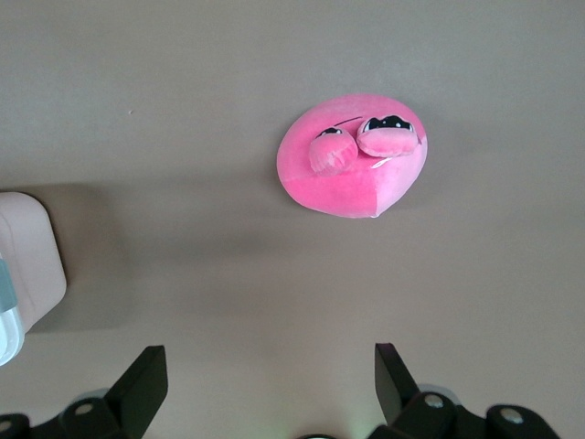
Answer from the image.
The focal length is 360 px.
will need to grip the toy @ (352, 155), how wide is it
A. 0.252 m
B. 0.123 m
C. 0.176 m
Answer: C.
